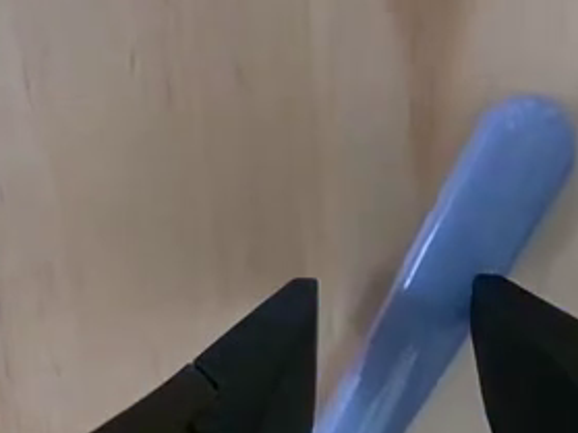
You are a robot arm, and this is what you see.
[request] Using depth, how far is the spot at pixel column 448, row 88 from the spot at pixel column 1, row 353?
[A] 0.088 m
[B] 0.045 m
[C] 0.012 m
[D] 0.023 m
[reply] [A] 0.088 m
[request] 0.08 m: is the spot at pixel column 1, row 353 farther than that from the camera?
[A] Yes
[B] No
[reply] [A] Yes
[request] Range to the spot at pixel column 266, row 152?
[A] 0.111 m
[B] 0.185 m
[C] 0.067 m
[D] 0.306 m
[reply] [A] 0.111 m
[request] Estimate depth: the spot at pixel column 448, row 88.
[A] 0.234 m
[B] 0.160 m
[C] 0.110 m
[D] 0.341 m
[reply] [C] 0.110 m
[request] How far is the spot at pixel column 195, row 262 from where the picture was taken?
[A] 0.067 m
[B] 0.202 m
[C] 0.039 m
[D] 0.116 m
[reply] [D] 0.116 m
